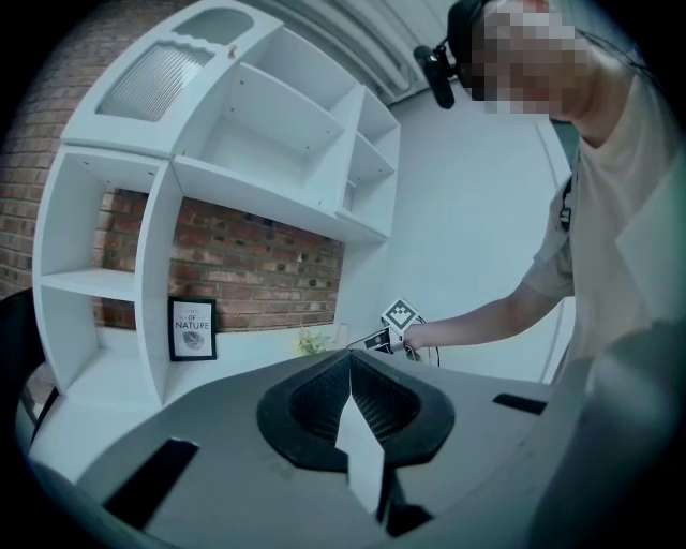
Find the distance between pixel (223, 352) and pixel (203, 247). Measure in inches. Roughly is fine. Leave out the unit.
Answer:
14
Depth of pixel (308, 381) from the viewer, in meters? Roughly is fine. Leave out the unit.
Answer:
0.07
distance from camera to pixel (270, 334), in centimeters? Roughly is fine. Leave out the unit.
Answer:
57
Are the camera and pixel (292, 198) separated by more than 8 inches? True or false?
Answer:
True.
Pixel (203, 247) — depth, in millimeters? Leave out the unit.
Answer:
434
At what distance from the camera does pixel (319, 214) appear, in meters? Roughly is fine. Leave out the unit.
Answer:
0.43
